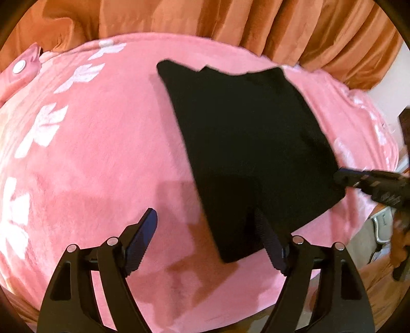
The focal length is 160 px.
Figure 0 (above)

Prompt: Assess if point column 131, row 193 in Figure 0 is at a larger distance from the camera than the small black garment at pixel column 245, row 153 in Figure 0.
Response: No

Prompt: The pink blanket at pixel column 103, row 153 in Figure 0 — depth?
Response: The pink blanket at pixel column 103, row 153 in Figure 0 sits about 15.1 cm away.

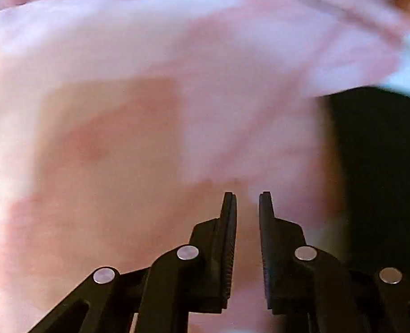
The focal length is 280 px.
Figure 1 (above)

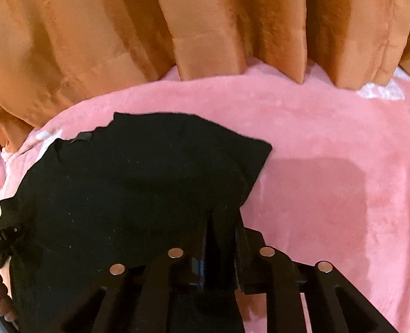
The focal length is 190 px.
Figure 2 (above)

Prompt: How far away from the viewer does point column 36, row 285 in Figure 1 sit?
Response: Around 12.1 cm.

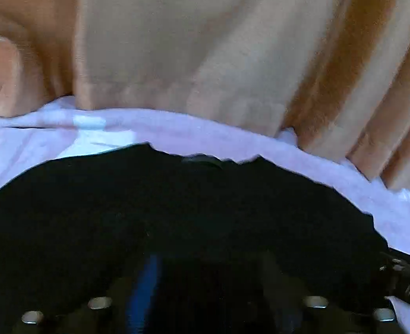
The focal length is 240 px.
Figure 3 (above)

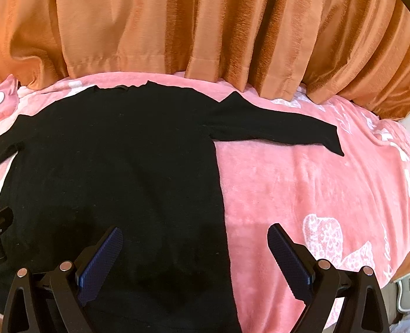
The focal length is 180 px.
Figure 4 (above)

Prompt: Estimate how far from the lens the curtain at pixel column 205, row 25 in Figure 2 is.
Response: It's roughly 16.2 cm from the lens.

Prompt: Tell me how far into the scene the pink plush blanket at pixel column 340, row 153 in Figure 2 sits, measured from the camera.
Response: It's 14.4 cm away.

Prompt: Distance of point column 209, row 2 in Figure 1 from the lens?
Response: Point column 209, row 2 in Figure 1 sits about 21.7 cm away.

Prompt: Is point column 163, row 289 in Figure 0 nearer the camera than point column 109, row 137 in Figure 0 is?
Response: Yes

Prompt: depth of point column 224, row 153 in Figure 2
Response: 16.9 cm.

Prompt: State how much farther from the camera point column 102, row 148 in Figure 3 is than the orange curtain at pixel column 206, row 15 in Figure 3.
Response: Point column 102, row 148 in Figure 3 is farther by 8.7 cm.

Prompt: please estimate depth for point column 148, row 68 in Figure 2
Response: Roughly 23.9 cm from the viewpoint.

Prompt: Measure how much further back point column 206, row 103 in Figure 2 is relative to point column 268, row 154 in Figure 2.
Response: Estimated 4.8 cm.

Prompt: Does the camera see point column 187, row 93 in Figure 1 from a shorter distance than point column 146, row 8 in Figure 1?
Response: Yes

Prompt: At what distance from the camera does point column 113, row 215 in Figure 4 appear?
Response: It's roughly 19.3 cm from the lens.

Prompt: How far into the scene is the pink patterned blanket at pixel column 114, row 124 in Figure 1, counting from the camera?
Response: About 16.6 cm from the camera.

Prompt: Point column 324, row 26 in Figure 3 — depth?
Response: I'd say 21.5 cm.

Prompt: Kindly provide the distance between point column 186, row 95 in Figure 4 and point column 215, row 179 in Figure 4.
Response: The distance is about 22.8 cm.

